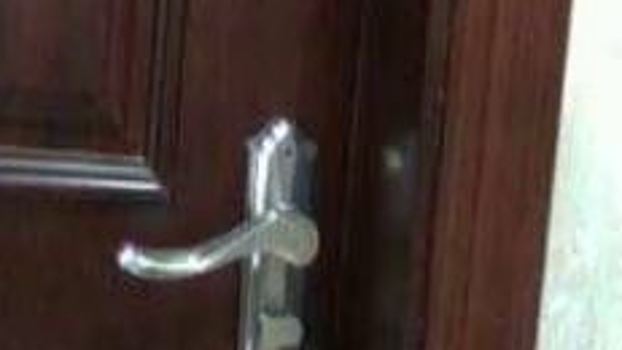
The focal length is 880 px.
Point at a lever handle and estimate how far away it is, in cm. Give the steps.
Position in the image: (281, 235)
Endpoints: (116, 255), (317, 232)
Apparent size = √((317 − 116)² + (255 − 232)²) = 202 px
Actual size ≈ 11.8 cm
Depth = focal length × actual size / apparent size = 880 × 11.8 / 202 = 51.4 cm
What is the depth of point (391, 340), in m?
0.506
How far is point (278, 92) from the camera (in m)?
0.552
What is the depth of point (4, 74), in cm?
50.2
